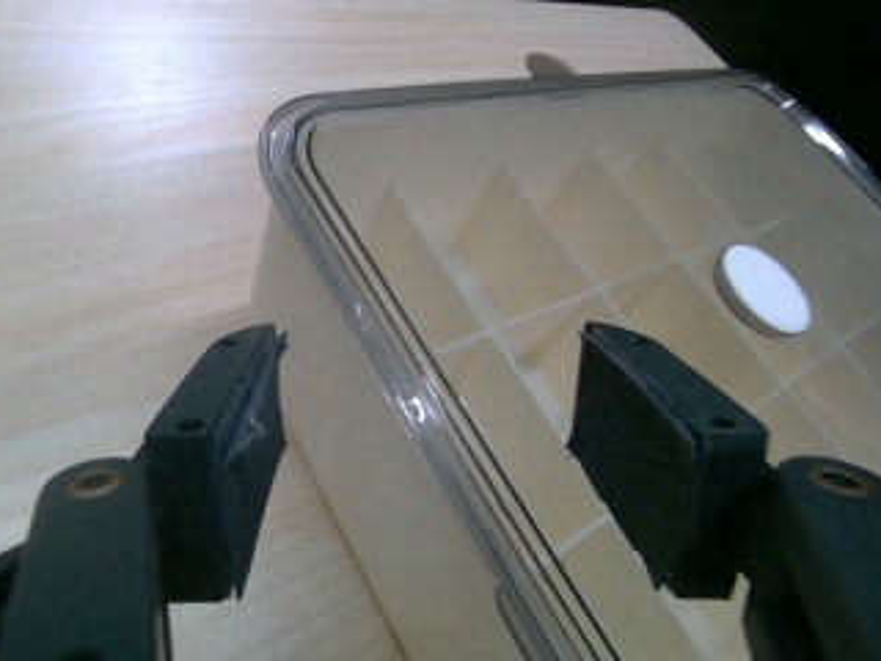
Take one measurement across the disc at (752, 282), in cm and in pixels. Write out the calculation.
Real size ~ 3.6 cm
Edge pixels: (722, 252), (802, 331)
Size in pixels = sqrt((802 - 722)**2 + (331 - 252)**2) = 112 px
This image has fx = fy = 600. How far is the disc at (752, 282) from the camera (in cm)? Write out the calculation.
Distance from the camera = focal length * real size / size in pixels = 600 * 3.6 / 112 = 19.3 cm
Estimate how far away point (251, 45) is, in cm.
30.5
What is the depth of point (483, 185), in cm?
24.6
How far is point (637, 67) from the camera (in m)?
0.47
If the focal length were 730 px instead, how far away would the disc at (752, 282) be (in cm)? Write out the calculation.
Distance from the camera = focal length * real size / size in pixels = 730 * 3.6 / 112 = 23.5 cm
